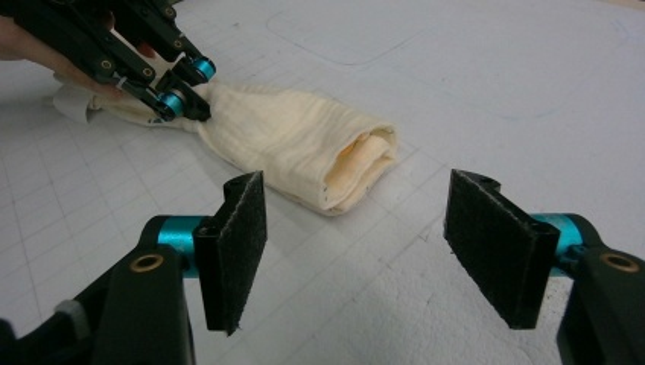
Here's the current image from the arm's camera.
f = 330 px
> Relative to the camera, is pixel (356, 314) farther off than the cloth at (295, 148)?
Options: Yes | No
No
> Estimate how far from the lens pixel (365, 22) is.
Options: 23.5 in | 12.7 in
12.7 in
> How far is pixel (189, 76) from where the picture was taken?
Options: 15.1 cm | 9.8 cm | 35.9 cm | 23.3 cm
23.3 cm
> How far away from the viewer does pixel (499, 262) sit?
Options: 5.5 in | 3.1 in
3.1 in
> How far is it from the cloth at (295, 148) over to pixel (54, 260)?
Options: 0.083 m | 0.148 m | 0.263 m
0.148 m
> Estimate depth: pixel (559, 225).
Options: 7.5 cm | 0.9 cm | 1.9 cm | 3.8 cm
7.5 cm
